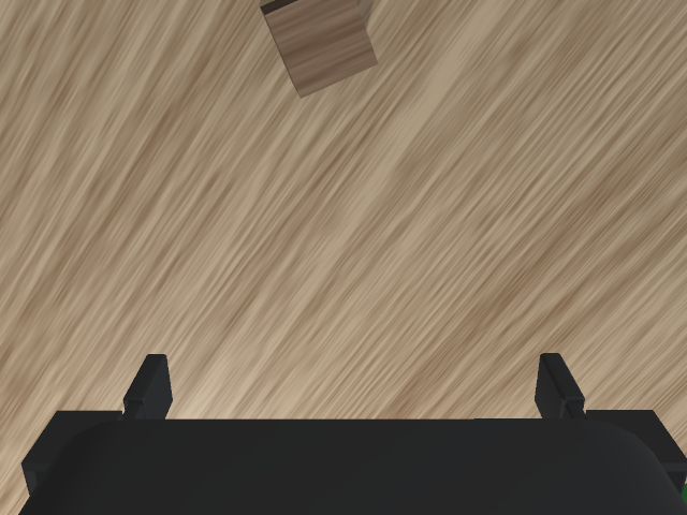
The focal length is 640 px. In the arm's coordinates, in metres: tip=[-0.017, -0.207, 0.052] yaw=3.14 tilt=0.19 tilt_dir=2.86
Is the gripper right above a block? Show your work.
Block: at (319, 41)
Spot straight below the gripper: (300, 209)
Gap right in the image ≈ 0.006 m
Gap up in the image ≈ 0.069 m
Image right, in the arm's axes = (cos(yaw), sin(yaw)) = (cos(3.14), sin(3.14)) = (-1.000, 0.002)
Image up, in the arm's axes = (-sin(yaw), cos(yaw)) = (-0.002, -1.000)
Move = gap right × image right + gap up × image up = 0.006 × (-1.000, 0.002) + 0.069 × (-0.002, -1.000) = (-0.006, -0.069) m
Target = tip + move = (-0.017, -0.207) + (-0.006, -0.069) = (-0.023, -0.276) m
Length of the move = √((-0.006)² + (-0.069)²) = 0.069 m
Lined up (within 0.02 m)? 0.069 ≥ 0.02, so no
